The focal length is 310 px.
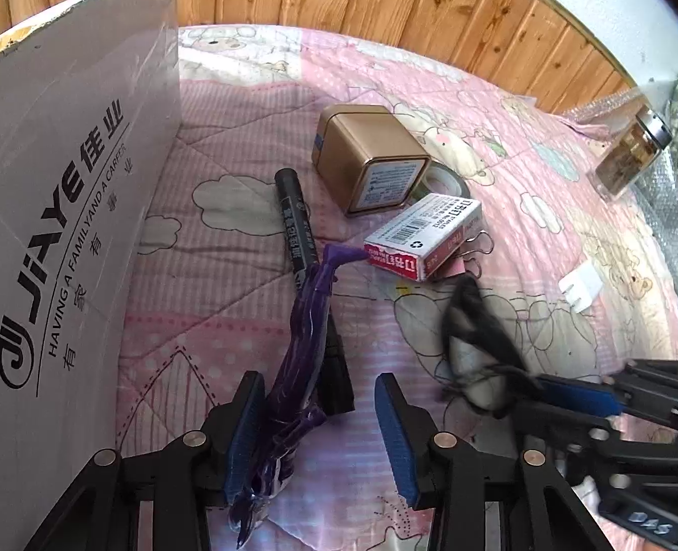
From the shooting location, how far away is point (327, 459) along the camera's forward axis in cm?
11.6

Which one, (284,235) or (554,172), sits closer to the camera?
(284,235)

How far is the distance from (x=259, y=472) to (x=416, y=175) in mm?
172

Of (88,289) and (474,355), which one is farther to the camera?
(474,355)

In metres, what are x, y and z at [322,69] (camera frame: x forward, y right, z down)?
(0.282, -0.013, -0.229)

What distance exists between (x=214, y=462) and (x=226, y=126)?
227mm

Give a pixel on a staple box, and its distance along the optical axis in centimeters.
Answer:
(427, 243), 14.6 centimeters

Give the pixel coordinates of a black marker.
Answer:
(293, 223)

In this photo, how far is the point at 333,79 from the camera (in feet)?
0.90

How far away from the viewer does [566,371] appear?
16.2 cm

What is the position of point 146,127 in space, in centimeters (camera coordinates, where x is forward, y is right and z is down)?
(12.9, -10.4, -8.4)

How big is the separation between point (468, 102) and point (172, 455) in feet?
1.41

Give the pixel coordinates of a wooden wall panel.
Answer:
(371,5)

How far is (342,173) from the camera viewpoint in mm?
172

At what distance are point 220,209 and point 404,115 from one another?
207 millimetres

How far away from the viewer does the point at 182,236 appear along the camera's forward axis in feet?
0.51

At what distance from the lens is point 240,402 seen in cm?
8.9

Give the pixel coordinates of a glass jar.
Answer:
(630, 160)

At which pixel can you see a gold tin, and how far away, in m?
(366, 157), 0.151 m

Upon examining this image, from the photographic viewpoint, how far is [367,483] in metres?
0.11

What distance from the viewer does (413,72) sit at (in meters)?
0.32

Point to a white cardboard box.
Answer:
(34, 217)

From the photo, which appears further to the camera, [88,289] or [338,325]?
[338,325]
